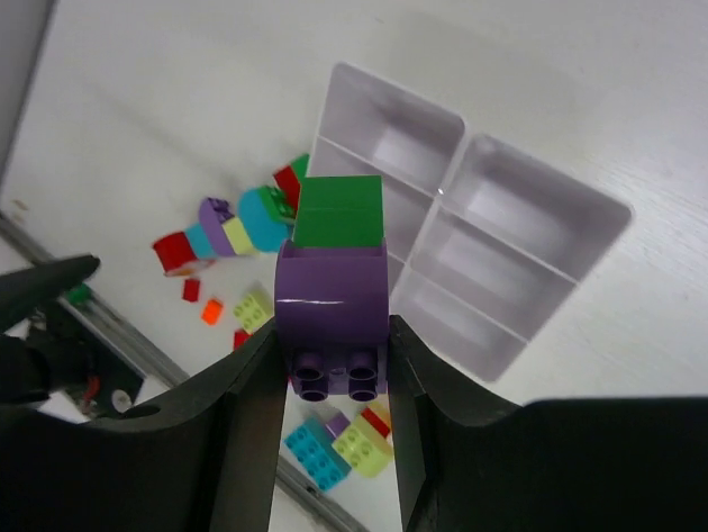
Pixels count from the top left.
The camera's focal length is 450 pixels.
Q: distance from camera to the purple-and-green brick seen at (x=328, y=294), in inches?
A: About 4.9 inches
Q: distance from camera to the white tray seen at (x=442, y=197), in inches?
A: About 10.8 inches
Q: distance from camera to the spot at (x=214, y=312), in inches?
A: About 19.0 inches
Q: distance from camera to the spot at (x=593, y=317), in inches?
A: About 13.9 inches
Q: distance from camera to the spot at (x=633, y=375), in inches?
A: About 13.7 inches
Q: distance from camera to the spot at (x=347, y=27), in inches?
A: About 15.9 inches
